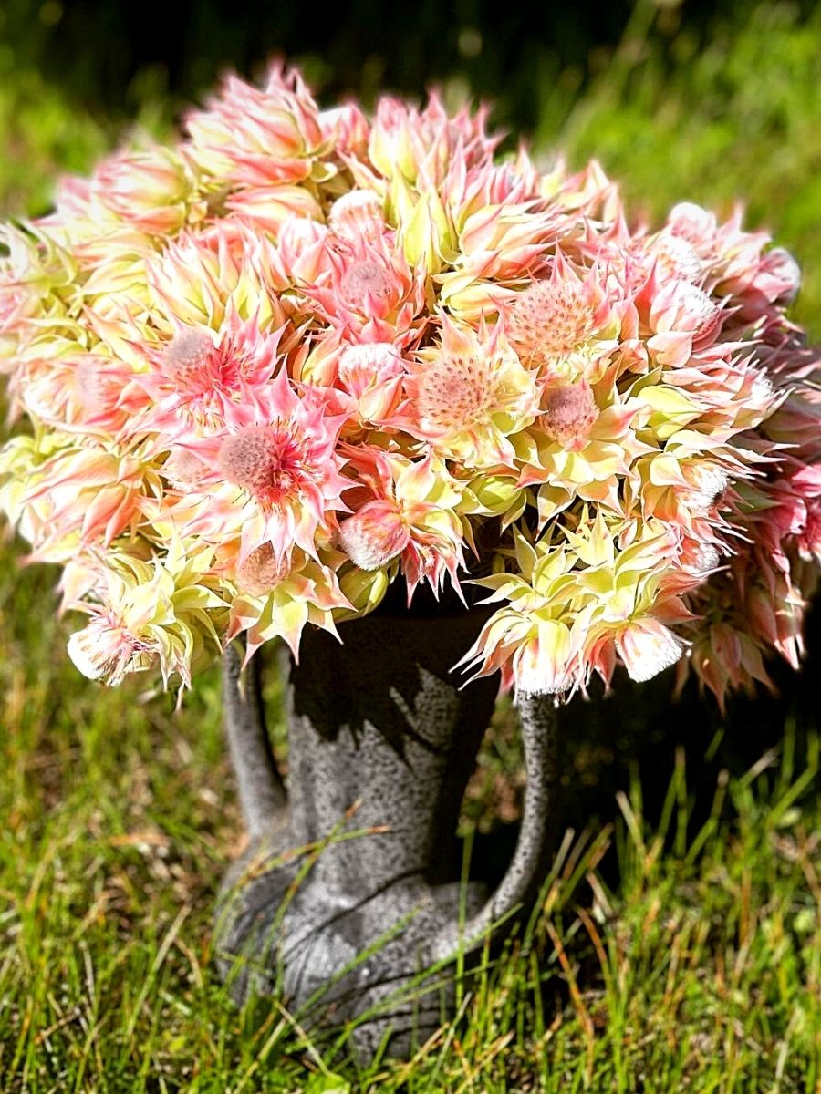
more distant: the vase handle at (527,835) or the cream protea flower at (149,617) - the vase handle
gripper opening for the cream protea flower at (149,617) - 4.5 cm
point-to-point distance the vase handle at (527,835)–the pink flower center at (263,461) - 17.8 cm
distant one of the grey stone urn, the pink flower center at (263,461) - the grey stone urn
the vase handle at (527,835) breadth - 1.1 cm
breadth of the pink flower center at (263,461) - 2.5 cm
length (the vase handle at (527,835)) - 9.0 cm
